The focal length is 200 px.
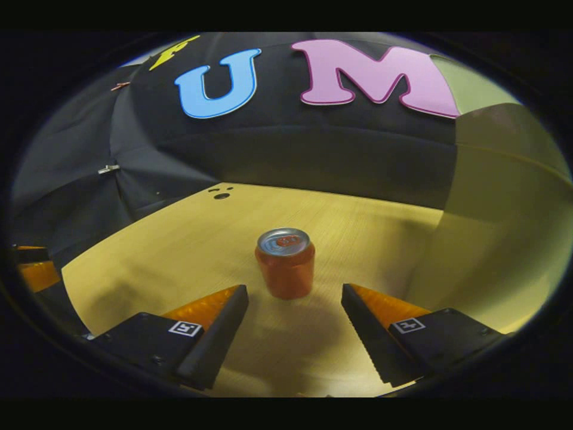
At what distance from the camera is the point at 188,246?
36.0 centimetres

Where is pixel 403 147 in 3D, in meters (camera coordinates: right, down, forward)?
(0.280, -0.189, 0.365)

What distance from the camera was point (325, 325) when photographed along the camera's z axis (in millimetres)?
188

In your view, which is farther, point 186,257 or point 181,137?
point 181,137

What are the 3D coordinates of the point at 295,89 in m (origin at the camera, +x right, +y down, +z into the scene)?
(0.019, -0.342, 0.358)

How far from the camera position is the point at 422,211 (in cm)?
45.1

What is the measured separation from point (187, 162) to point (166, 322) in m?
0.738

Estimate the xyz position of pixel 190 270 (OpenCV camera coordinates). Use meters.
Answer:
(-0.173, 0.112, 0.292)

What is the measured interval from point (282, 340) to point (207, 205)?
1.614 ft

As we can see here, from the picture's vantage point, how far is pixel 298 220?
17.00 inches

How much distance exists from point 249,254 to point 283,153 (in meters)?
0.369

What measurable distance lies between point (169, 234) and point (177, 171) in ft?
1.367

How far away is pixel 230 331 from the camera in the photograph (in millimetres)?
96

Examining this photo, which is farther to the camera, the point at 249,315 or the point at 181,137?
the point at 181,137

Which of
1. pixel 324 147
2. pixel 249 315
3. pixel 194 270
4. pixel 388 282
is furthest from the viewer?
pixel 324 147

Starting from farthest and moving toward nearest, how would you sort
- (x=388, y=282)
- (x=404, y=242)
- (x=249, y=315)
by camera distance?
(x=404, y=242)
(x=388, y=282)
(x=249, y=315)

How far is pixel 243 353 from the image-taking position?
0.502ft

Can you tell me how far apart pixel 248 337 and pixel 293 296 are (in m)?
0.086

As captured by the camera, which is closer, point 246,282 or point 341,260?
point 246,282

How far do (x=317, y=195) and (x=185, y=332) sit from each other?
1.797 ft

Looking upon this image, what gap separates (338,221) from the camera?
1.369 feet

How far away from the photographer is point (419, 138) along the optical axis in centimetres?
32.3

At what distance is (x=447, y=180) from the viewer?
357 mm
